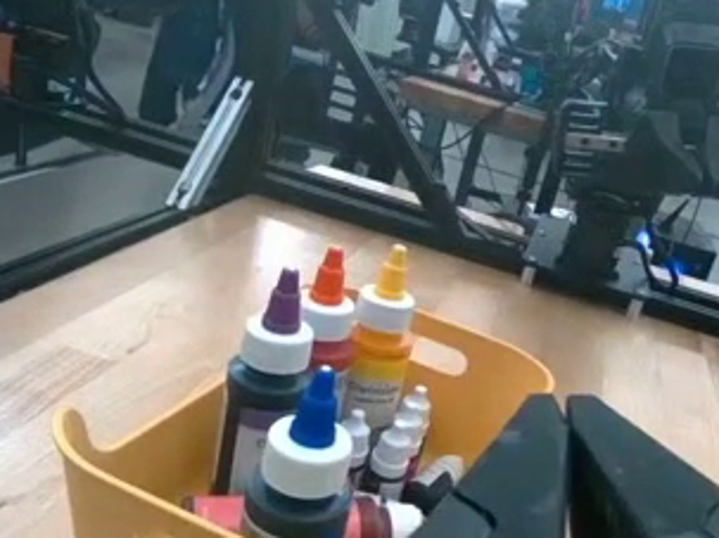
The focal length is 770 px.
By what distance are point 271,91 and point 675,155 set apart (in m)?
0.42

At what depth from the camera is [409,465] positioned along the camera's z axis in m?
0.36

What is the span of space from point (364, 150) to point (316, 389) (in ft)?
2.16

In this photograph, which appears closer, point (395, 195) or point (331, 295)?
point (331, 295)

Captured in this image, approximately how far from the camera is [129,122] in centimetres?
88.8

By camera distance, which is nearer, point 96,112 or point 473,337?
point 473,337

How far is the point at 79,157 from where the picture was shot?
11.189 feet

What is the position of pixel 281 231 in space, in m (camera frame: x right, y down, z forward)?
(-0.068, -0.034, 0.722)

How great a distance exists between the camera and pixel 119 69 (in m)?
0.90

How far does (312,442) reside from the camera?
24.1 cm

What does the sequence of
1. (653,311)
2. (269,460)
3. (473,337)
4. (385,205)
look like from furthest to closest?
1. (385,205)
2. (653,311)
3. (473,337)
4. (269,460)

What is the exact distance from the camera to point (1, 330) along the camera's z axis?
46.3 cm

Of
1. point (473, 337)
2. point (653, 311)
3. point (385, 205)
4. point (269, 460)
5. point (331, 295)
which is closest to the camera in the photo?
point (269, 460)

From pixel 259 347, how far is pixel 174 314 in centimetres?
24.9

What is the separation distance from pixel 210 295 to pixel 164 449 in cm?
24.8

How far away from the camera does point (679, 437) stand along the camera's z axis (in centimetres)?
50.0

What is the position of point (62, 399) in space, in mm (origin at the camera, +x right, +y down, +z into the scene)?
(-147, 67, 408)

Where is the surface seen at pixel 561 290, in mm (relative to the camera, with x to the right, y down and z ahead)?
(198, 21, 729)

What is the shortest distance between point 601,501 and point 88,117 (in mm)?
893

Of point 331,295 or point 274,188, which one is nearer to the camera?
point 331,295

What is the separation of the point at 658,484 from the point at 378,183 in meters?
0.81

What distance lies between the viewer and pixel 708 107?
536mm

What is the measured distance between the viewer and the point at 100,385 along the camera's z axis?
1.407 ft
